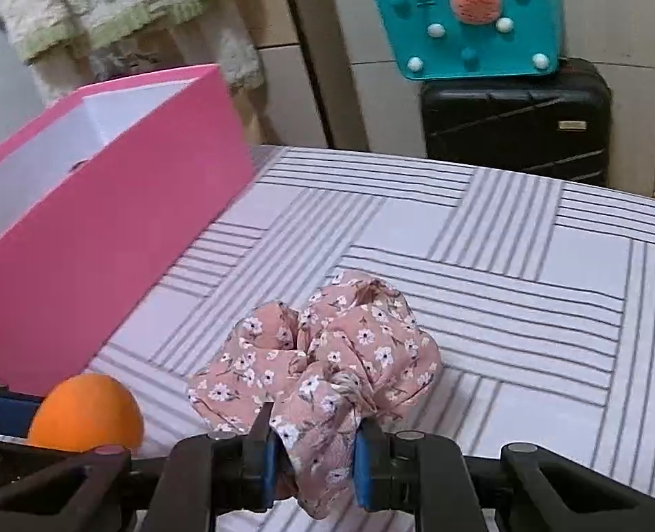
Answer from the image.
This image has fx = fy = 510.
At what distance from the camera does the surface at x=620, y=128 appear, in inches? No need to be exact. 38 in.
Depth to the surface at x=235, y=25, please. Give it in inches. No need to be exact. 48 in.
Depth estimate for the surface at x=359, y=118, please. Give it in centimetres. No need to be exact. 131 cm.
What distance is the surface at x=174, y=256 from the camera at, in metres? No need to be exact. 0.38 m.
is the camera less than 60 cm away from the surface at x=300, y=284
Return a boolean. True
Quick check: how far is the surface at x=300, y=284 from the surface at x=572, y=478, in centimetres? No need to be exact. 26 cm.
